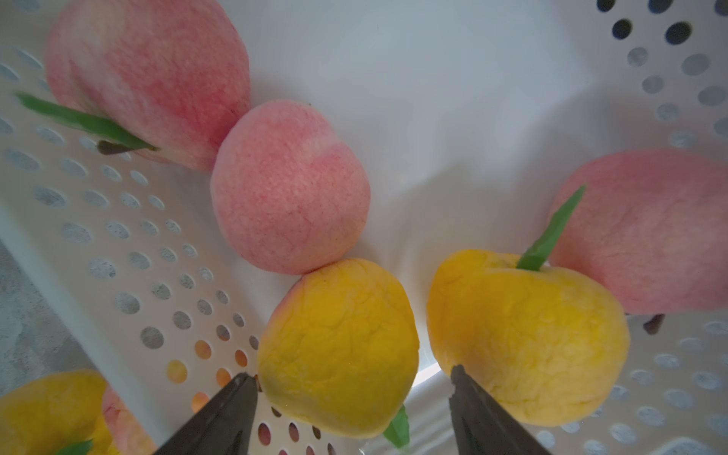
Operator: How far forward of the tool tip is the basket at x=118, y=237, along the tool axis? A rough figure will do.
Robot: 3 cm
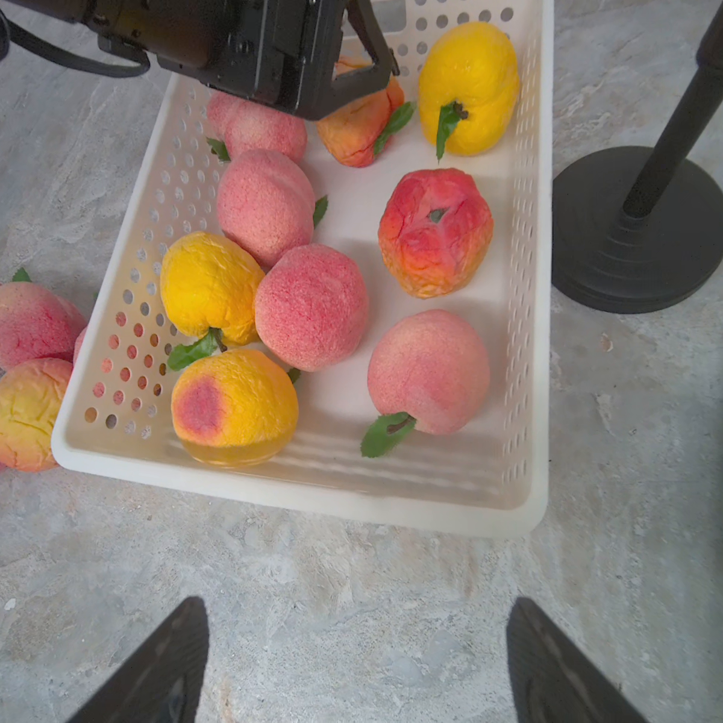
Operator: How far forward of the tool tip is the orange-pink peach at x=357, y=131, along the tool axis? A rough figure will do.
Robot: 29 cm
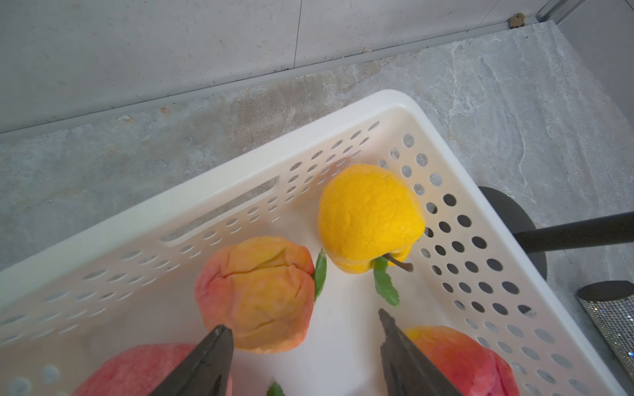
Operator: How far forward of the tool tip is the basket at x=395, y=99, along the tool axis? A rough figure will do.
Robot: 7 cm
